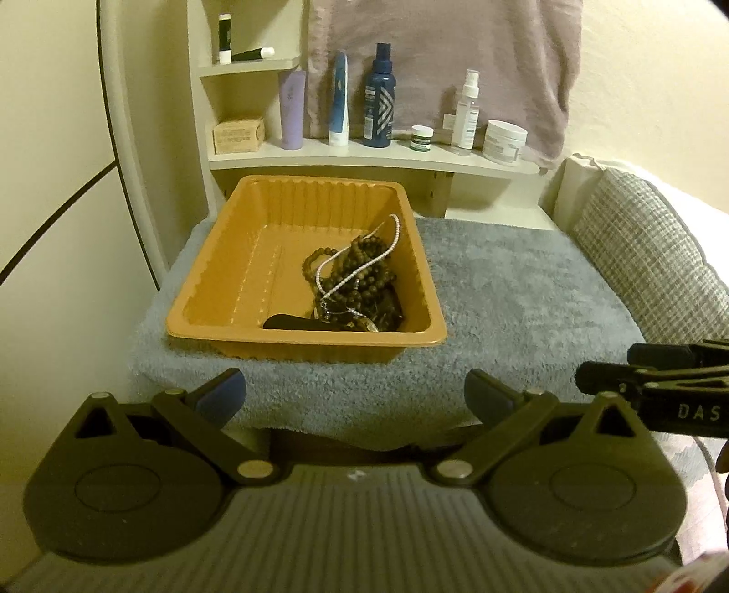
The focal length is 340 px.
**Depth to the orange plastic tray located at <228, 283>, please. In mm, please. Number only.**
330

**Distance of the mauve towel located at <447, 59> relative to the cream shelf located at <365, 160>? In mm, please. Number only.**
206

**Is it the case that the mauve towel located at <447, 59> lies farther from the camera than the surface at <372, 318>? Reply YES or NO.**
YES

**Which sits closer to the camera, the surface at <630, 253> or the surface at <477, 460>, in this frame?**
surface at <477, 460>

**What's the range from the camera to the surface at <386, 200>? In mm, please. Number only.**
440

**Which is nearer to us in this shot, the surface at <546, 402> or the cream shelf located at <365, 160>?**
surface at <546, 402>

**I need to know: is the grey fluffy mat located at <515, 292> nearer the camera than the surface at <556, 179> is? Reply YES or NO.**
YES

